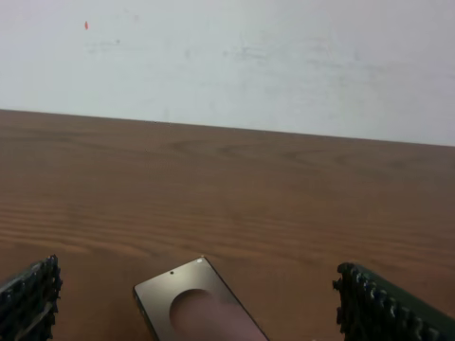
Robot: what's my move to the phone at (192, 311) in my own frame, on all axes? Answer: 12 millimeters left, 155 millimeters down, 116 millimeters forward.
